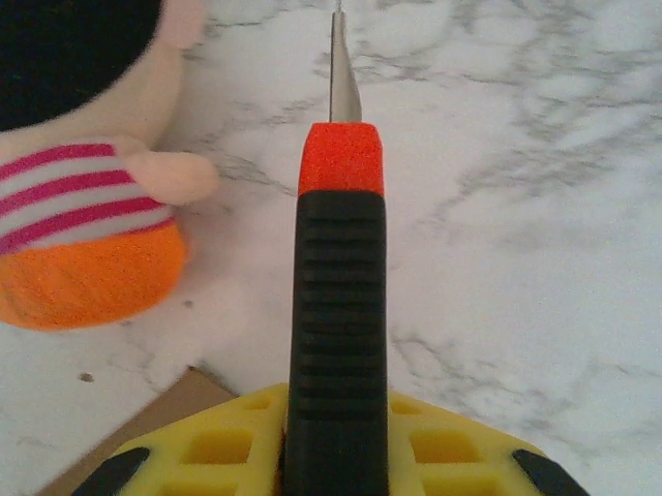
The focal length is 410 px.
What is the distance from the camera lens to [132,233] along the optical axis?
16.1 cm

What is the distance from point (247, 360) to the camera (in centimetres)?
21.3

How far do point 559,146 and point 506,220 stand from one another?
40 millimetres

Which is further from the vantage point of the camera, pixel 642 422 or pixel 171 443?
pixel 642 422

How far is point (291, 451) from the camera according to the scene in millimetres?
60

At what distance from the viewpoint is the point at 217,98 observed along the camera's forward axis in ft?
0.668

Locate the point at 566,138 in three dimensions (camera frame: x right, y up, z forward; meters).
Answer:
(0.106, 0.051, 0.182)

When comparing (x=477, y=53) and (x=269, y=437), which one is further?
(x=477, y=53)

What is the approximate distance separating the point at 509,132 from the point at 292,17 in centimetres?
11.7

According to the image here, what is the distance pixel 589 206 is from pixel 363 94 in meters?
0.116

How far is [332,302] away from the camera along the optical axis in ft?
0.210

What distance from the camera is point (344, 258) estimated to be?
0.065 metres

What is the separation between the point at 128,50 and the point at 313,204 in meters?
0.130

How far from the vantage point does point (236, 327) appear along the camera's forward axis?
8.37 inches

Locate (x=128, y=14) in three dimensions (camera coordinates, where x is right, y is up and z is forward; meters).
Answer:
(-0.074, 0.087, 0.147)

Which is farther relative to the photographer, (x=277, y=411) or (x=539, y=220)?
(x=539, y=220)

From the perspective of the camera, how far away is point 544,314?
0.623ft

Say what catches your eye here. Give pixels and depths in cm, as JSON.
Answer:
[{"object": "plush toy", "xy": [83, 196], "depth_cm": 15.0}, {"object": "utility knife", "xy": [339, 310], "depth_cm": 6.4}]
